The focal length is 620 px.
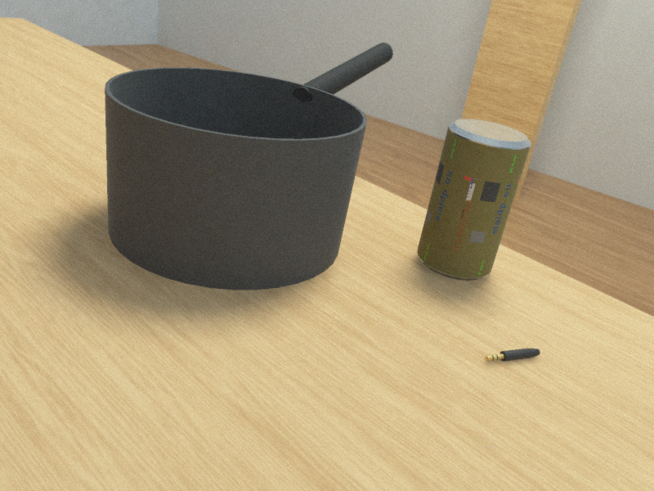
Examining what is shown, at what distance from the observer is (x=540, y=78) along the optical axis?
2401 mm

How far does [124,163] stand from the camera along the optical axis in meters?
0.430

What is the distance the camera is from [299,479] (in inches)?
11.82

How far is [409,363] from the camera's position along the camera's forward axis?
1.315ft

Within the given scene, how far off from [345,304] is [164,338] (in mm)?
135

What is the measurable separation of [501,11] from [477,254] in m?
2.234

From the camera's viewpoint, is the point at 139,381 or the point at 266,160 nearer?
the point at 139,381

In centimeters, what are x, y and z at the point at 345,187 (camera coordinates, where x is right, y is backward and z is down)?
(1.4, -47.0, -4.4)

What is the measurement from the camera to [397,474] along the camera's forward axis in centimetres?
31.4

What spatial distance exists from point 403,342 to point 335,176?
127mm

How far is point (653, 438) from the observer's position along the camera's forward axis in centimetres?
37.3

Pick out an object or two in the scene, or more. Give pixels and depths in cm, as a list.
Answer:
- pot (231, 182): 40.8 cm
- can (472, 198): 48.4 cm
- plug (514, 354): 41.9 cm

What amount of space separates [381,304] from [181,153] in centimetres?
18.1

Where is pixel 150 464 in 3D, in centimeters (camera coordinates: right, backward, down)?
(-8.4, -29.4, 10.4)

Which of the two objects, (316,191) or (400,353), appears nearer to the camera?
(400,353)

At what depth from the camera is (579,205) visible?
106.98 inches

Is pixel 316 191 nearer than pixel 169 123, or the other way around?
pixel 169 123

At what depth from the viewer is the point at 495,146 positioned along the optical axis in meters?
0.465
